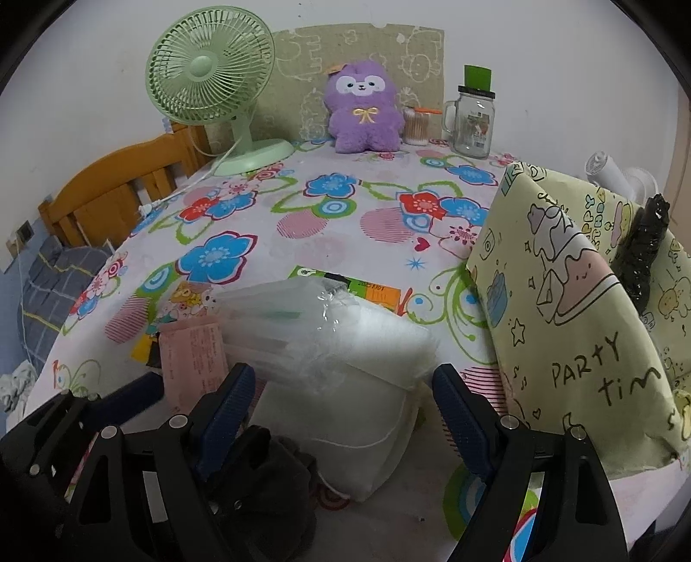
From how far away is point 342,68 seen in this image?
380mm

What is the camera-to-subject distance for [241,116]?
38.2 cm

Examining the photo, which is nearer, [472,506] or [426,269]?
[472,506]

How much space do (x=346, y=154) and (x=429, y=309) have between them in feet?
1.192

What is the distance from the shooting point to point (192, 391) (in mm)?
113

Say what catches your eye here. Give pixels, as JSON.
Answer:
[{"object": "clear plastic pack", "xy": [346, 363]}]

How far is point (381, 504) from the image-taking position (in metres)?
0.096

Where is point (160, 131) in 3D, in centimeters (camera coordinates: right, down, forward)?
(-47.7, -42.8, 47.0)

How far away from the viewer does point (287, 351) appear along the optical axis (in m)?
0.118

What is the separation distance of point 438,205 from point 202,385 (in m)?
0.280

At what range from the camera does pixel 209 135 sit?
1.665 feet

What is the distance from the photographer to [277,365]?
118 mm

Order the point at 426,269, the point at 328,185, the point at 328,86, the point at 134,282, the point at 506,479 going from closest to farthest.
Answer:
the point at 506,479 → the point at 426,269 → the point at 134,282 → the point at 328,185 → the point at 328,86

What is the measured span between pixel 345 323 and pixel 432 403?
67 mm

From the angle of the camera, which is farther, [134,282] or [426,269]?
[134,282]

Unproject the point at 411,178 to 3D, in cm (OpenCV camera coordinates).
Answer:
(9.4, -16.2, 33.3)

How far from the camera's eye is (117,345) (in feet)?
0.548

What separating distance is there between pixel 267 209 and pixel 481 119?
40.6cm
